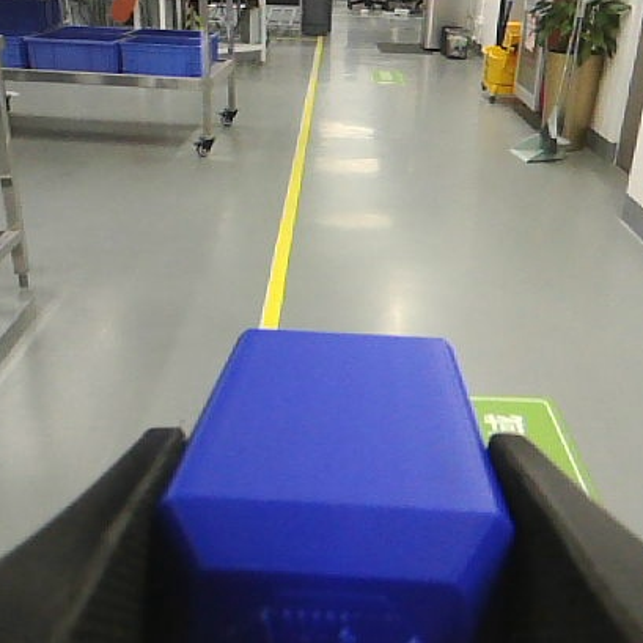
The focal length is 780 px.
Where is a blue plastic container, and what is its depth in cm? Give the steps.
Position in the image: (334, 516)
Edge pixels: (159, 513), (507, 513)
Apparent size = 507 - 159 = 348 px
Physical size ~ 4.4 cm
Distance = focal length * physical size / apparent size = 780 * 4.4 / 348 = 9.9 cm
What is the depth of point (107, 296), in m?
2.488
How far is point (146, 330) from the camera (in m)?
2.289
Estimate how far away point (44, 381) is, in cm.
201.8
